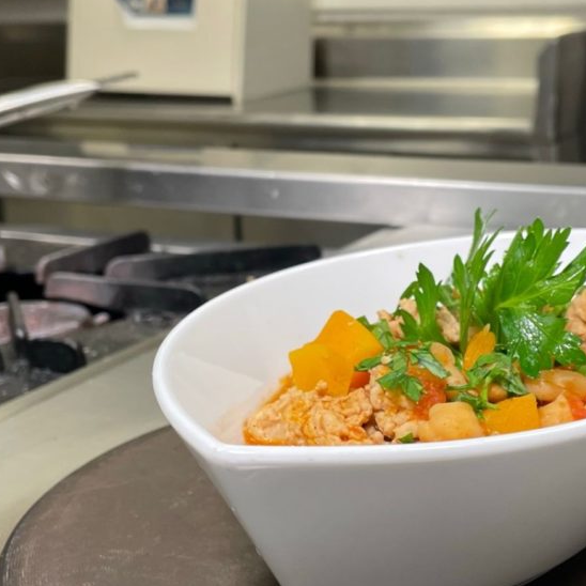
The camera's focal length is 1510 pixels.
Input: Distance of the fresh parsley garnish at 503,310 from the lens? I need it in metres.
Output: 0.527m
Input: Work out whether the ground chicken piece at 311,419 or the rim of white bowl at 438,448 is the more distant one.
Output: the ground chicken piece
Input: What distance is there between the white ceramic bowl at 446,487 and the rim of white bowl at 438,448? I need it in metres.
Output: 0.016m
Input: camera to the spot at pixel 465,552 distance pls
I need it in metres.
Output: 0.457m
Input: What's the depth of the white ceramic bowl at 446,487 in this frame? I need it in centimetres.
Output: 43.4cm
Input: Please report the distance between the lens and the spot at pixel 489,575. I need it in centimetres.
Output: 47.0cm
